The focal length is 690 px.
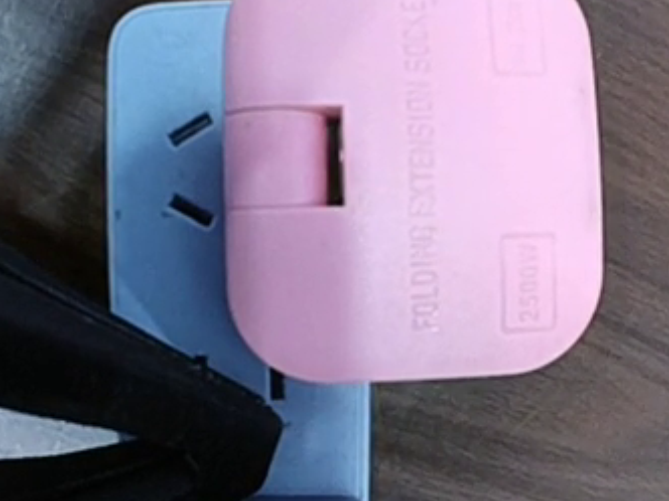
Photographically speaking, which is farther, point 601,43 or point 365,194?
point 601,43

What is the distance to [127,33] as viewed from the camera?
0.11 meters

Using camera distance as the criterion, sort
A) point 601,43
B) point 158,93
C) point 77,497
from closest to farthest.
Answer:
1. point 77,497
2. point 158,93
3. point 601,43

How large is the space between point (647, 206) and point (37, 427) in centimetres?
14.4

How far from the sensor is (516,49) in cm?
9.6

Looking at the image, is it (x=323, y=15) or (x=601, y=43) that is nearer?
(x=323, y=15)

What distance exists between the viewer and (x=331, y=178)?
0.10 meters

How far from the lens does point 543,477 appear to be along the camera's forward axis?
0.14 m

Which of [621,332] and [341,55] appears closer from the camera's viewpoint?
[341,55]

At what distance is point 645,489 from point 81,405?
0.13 metres

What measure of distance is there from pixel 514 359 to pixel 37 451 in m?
0.10

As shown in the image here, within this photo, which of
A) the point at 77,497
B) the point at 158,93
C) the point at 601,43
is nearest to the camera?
the point at 77,497

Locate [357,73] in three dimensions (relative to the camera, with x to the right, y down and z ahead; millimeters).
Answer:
(3, -25, 95)

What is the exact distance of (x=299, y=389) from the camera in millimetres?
112

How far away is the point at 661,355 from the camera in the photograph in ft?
0.47

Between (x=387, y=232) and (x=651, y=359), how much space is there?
0.09m

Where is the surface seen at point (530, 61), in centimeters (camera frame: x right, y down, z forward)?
(3.0, -2.8, 9.7)

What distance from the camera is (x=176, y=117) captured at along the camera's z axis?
110mm

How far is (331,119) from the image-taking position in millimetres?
97

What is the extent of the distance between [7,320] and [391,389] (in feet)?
0.31

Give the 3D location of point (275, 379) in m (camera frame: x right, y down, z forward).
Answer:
(-0.010, 0.021, 0.112)

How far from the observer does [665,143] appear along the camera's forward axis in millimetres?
142

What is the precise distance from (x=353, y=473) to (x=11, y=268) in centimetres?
6.7
